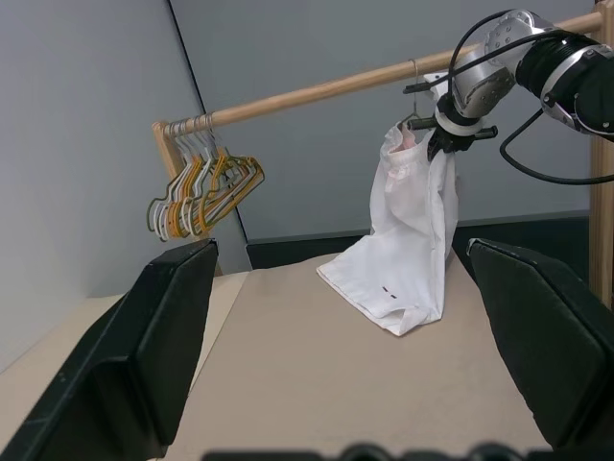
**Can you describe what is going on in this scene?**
A robot arm is holding a piece of cloth near a hanger on a wooden rail. A bunch of empty hangers is gathered at the other end of the rail, and dark gripper fingers frame the view on both sides. Plain grey panels stand in the background.

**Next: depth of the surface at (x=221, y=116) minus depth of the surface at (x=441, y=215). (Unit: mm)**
157 millimetres.

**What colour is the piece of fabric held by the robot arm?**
The fabric is white.

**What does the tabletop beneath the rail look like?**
It is a plain, smooth beige or tan surface.

